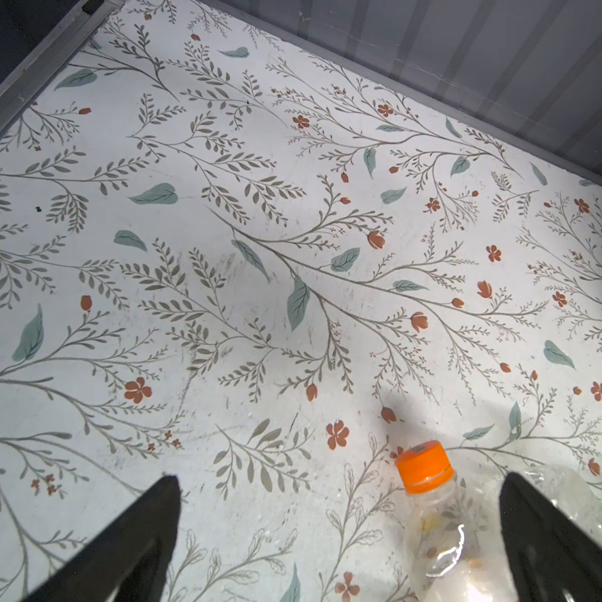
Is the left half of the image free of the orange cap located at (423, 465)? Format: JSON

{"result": "yes"}

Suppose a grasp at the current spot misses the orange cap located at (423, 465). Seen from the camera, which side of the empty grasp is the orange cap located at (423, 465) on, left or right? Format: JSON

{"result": "right"}

